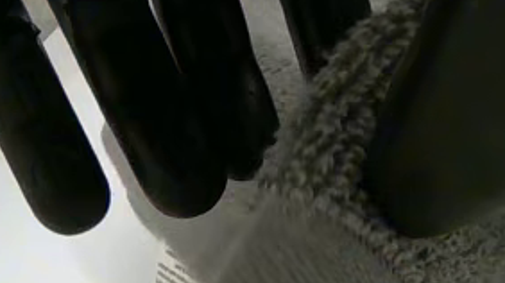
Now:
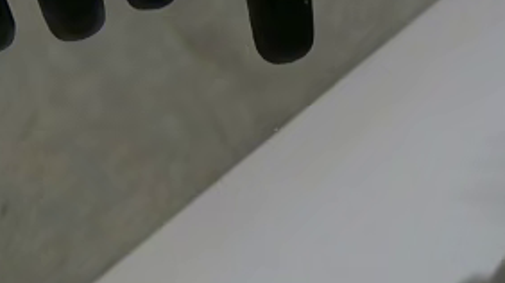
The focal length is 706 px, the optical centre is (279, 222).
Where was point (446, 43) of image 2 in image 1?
out of view
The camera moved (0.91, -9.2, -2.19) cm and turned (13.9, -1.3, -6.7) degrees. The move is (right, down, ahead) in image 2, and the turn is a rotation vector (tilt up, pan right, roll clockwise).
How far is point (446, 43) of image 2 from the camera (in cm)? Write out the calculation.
In image 1: out of view, so can't triangulate
Estimated depth ≈ 65.8 cm
